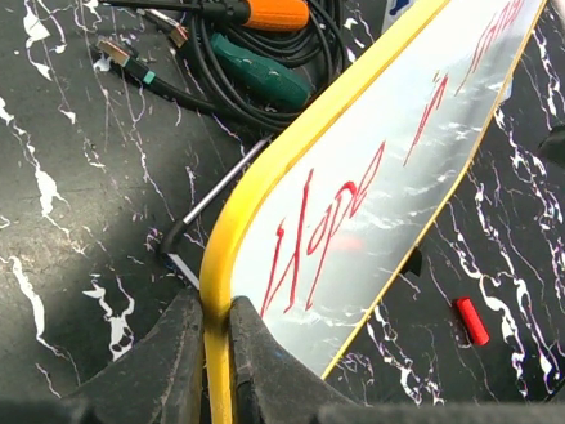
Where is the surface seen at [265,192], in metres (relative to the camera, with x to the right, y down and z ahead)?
(-0.004, -0.004, 0.122)

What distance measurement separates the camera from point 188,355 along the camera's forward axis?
9.5 centimetres

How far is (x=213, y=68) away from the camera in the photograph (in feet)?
1.338

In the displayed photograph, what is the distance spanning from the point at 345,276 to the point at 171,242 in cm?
15.5

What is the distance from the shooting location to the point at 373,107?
0.536 ft

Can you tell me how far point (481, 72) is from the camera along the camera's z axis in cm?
28.4

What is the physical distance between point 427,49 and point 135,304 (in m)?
0.239

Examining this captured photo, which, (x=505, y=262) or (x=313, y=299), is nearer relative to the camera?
(x=313, y=299)

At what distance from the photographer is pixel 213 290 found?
12.6 centimetres

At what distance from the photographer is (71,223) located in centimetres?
33.4

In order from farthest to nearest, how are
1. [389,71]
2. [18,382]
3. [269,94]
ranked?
[269,94] → [18,382] → [389,71]

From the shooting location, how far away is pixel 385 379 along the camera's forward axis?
1.455ft

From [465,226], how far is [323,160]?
1.402 feet

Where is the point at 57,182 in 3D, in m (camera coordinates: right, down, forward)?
(-0.141, -0.019, 0.335)

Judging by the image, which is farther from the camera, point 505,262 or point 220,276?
point 505,262

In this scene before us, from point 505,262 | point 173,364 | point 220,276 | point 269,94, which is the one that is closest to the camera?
point 173,364

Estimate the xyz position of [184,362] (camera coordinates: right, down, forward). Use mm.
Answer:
(-16, 25, 91)

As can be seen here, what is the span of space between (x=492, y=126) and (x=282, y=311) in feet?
1.579

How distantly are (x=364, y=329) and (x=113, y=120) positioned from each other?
0.812 ft

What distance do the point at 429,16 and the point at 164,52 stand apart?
278 millimetres

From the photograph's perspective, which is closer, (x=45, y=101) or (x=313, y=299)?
(x=313, y=299)

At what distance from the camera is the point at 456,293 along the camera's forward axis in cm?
51.3

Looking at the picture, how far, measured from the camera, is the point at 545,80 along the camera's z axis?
0.684 metres
